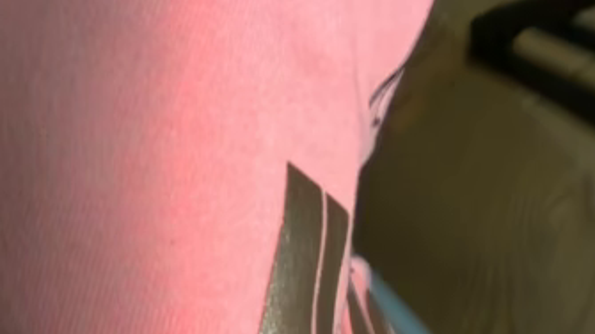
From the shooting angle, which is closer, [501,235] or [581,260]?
[501,235]

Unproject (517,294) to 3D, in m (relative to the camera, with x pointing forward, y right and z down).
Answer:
(0.507, 0.184, 0.107)

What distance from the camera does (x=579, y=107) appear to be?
177 millimetres

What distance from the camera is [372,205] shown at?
46.1 cm

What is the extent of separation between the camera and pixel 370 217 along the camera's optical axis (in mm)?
452

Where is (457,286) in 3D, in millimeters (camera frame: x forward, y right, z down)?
(464, 123, 93)

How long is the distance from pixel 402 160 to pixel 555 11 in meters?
0.348

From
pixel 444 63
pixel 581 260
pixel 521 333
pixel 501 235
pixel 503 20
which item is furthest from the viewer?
pixel 444 63

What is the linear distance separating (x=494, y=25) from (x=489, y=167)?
1.441 feet

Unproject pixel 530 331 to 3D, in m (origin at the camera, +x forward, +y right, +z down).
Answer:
(0.485, 0.186, 0.133)

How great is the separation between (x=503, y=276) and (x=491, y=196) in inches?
3.69

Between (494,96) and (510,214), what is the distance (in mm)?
196

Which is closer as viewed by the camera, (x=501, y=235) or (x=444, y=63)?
(x=501, y=235)

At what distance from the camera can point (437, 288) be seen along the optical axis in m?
0.449

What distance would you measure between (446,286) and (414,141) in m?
0.152

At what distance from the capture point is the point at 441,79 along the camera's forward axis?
2.173 feet

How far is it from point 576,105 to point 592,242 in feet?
1.729

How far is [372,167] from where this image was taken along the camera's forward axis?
0.490 meters

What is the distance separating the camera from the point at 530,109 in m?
0.757

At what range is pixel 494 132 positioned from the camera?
0.660 metres

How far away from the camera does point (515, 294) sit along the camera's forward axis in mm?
506

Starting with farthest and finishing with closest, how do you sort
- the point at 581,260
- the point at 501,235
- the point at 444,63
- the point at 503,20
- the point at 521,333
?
the point at 444,63, the point at 581,260, the point at 501,235, the point at 521,333, the point at 503,20
